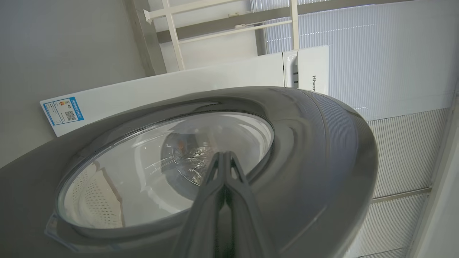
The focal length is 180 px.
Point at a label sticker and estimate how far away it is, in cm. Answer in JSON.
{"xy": [62, 109], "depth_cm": 47.1}
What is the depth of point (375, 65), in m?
1.021
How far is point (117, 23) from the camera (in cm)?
77.5
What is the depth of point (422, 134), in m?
1.198
